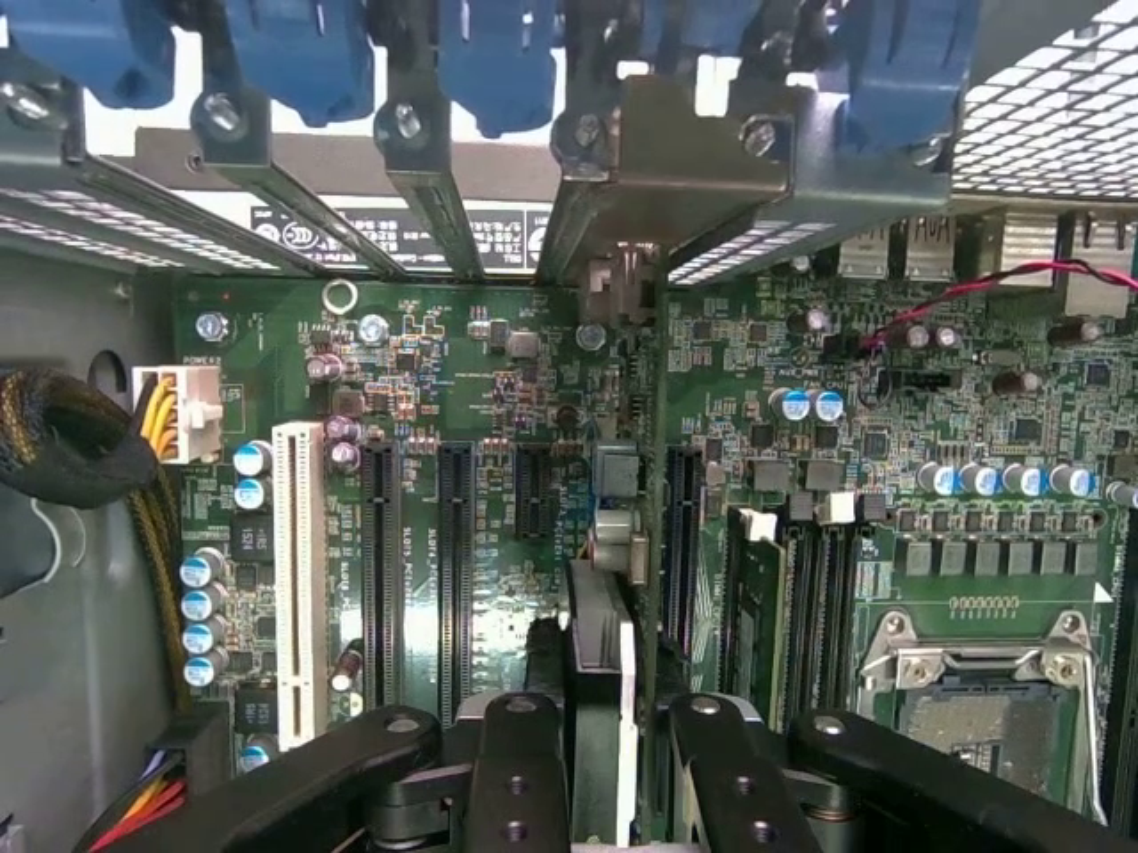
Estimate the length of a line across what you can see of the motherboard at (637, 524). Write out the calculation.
Physical size ≈ 27.4 cm
Opposite edges: (183, 499), (1124, 552)
Apparent size = √((1124 − 183)² + (552 − 499)²) = 942 px
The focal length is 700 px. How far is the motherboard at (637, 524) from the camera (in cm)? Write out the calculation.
Distance = focal length × physical size ÷ apparent size = 700 × 27.4 ÷ 942 = 20.4 cm
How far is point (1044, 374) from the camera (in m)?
0.202
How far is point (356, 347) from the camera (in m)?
0.187
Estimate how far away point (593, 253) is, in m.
0.137
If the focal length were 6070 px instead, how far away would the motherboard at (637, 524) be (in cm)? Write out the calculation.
Distance = focal length × physical size ÷ apparent size = 6070 × 27.4 ÷ 942 = 176.6 cm
